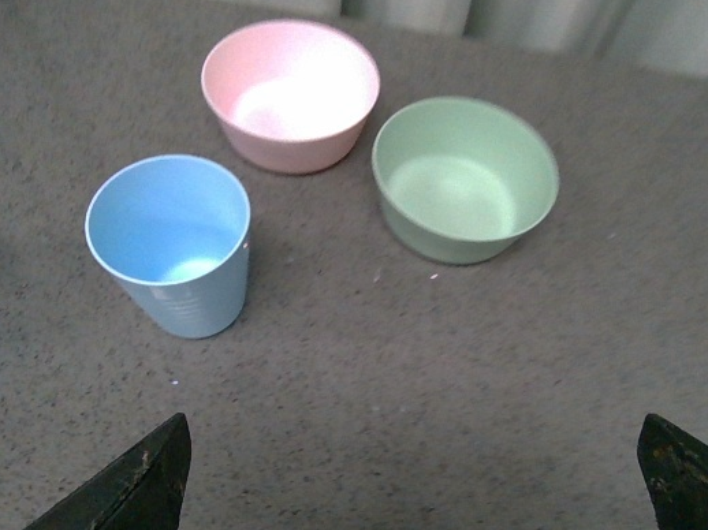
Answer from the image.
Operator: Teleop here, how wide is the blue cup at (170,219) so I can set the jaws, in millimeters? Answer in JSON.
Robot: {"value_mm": 92}
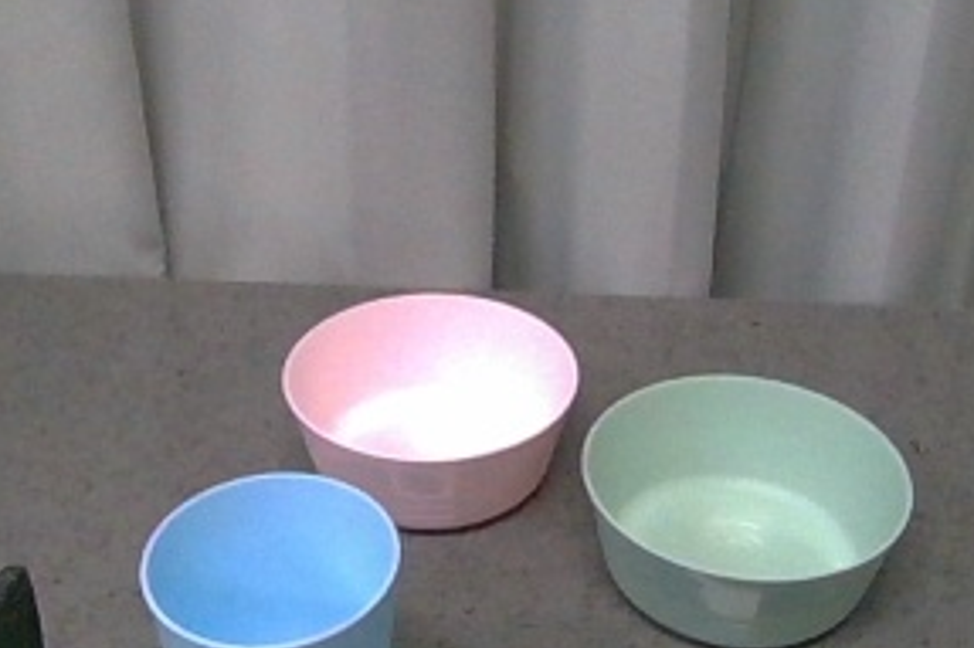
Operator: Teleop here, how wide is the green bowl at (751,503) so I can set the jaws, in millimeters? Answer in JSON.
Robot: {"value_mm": 121}
